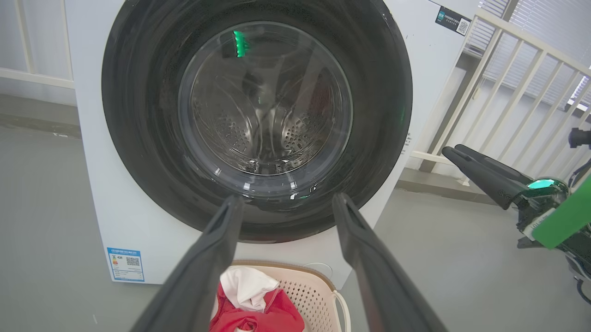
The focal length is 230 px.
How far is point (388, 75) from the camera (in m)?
0.358
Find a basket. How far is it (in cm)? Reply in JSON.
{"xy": [308, 287], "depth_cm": 57.5}
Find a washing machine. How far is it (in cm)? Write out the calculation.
Position in the image: (257, 99)
Edges: (83, 144), (413, 144)
Span in pixels = 413 - 83 = 330 px
Real span ≈ 62.4 cm
Distance = focal length · real span / span in pixels = 230 · 62.4 / 330 = 43.5 cm
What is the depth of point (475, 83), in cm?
146.7
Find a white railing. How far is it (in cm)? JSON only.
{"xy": [548, 153], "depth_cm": 174.8}
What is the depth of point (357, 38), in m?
0.334
